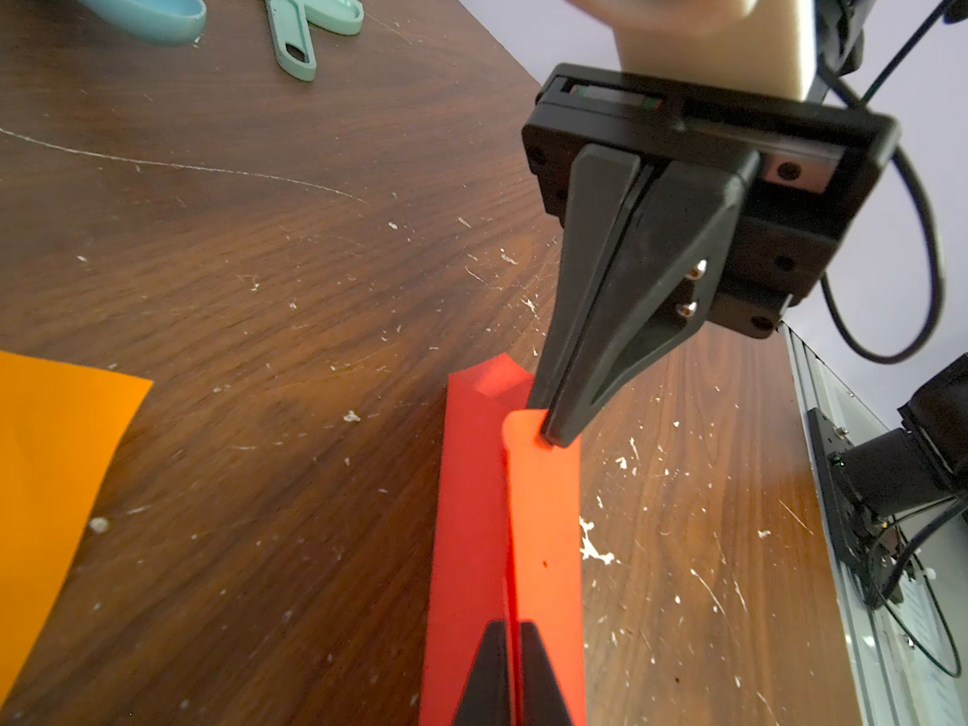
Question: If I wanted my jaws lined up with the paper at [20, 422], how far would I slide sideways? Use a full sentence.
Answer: Relative to the jaws, the side-to-side position of the paper at [20, 422] is 12.4 centimetres to the left.

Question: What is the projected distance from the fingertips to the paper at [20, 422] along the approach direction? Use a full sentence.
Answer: The along-axis distance from the fingertips to the paper at [20, 422] works out to 2.9 centimetres.

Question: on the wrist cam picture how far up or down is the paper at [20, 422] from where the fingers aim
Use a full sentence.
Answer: The end-effector-frame vertical offset from the gripper line to the paper at [20, 422] comes out to 3.5 centimetres up.

